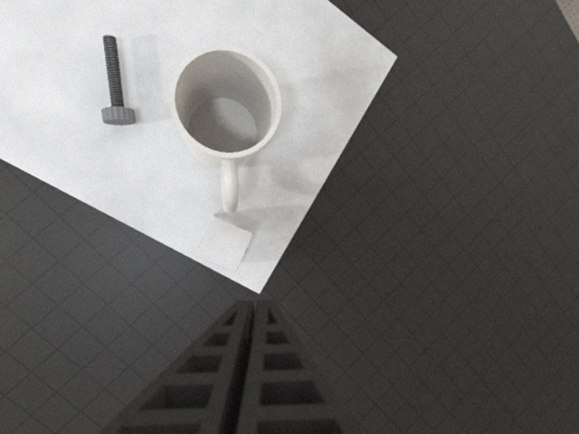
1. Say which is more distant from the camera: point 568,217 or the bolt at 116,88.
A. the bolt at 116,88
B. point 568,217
B
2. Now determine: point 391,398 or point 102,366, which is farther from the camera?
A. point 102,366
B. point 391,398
B
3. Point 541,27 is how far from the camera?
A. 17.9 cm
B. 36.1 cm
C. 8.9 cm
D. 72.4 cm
B
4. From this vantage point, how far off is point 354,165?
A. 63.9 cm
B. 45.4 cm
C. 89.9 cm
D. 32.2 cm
D
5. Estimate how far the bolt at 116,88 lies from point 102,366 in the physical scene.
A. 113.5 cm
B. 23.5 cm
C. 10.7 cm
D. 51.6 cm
B
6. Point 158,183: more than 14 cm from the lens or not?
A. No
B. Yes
B
